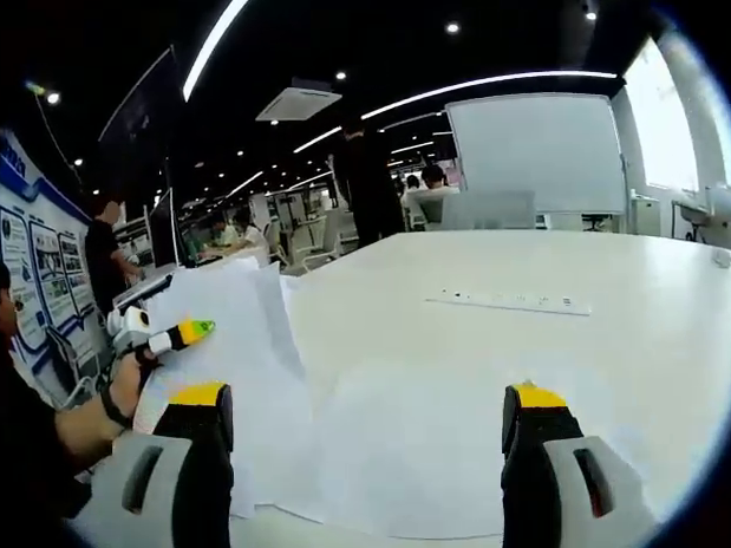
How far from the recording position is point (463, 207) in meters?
1.041

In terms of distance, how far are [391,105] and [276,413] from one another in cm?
456.1

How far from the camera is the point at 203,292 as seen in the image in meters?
0.299

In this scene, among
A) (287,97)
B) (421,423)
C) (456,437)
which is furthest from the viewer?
(287,97)

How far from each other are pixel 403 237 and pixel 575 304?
31.81 inches

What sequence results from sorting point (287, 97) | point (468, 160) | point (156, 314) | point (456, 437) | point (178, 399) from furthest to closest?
point (287, 97) > point (468, 160) > point (156, 314) > point (456, 437) > point (178, 399)

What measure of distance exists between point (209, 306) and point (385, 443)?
0.276 metres

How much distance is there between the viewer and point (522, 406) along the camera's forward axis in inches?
2.95

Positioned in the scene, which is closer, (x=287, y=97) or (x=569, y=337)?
(x=569, y=337)

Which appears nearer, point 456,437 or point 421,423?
point 456,437

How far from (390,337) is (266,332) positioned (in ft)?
0.563

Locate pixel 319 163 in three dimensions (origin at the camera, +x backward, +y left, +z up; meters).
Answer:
(-4.424, 0.891, 2.135)

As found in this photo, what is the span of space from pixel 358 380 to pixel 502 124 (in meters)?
1.200

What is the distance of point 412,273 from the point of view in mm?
589

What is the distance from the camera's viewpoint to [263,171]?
4.482 metres

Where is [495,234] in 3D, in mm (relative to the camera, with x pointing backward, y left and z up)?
(-816, -474, 146)

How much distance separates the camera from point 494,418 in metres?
0.172

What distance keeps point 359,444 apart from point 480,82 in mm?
4384

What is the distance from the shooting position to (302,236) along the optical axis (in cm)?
473.1

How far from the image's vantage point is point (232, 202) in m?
4.510

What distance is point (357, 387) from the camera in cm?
25.8

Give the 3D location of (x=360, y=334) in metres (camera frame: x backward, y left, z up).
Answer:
(-0.370, 0.007, -0.092)

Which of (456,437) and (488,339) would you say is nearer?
(456,437)
